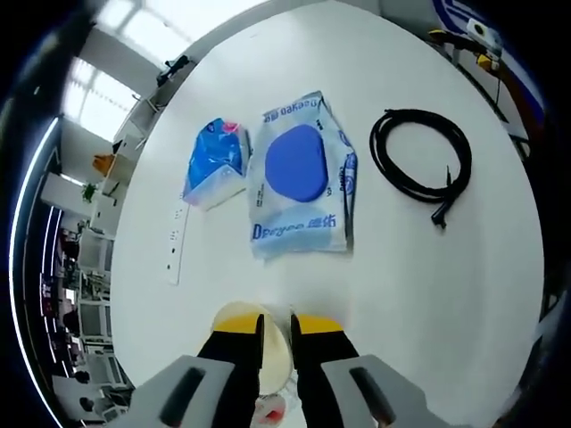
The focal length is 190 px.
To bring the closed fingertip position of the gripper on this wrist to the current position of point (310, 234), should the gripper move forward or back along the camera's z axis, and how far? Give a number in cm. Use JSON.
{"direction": "forward", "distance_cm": 5.7}

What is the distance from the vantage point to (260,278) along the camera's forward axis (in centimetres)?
21.6

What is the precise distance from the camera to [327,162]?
21.2cm

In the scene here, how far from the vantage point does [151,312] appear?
0.318 meters

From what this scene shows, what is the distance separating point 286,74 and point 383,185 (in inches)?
13.50

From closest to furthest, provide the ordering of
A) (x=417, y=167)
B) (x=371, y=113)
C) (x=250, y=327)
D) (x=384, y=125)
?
(x=250, y=327), (x=417, y=167), (x=384, y=125), (x=371, y=113)

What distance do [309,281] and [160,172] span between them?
51.9cm

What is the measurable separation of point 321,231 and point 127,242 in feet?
2.097

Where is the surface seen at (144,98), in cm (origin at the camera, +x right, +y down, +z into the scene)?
(-189.9, -177.4, 163.6)

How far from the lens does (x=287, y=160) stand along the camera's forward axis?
225mm

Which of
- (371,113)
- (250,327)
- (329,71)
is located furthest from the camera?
(329,71)

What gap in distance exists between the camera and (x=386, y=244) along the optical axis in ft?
0.536

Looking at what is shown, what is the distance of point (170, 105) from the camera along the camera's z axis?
2.441ft

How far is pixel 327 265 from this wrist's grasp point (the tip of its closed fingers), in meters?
0.080

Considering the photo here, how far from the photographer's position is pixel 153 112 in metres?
1.753

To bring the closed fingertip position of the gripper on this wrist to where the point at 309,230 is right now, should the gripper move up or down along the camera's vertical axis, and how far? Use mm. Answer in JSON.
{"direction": "up", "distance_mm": 46}

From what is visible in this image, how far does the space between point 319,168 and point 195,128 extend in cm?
40.6

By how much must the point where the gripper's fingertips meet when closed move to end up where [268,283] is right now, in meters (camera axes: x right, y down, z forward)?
(-0.012, 0.015, 0.085)

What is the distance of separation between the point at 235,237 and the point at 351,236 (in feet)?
0.486

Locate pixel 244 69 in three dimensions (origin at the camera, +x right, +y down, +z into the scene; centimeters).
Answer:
(-12.0, -50.3, 44.0)

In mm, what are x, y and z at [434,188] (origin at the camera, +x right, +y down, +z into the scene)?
(161, -39, 148)

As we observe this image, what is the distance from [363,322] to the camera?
0.153 m

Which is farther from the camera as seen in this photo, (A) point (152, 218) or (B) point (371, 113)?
(A) point (152, 218)

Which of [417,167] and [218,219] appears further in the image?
[218,219]

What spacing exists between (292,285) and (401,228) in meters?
0.129

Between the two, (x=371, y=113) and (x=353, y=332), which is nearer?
(x=353, y=332)

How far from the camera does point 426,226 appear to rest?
0.484 feet
